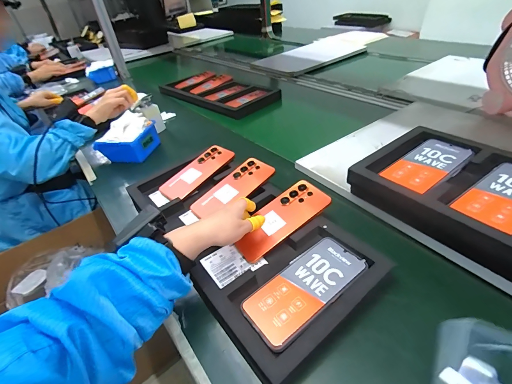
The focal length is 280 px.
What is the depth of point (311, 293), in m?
0.382
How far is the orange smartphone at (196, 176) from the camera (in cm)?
62.7
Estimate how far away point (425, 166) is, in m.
0.473
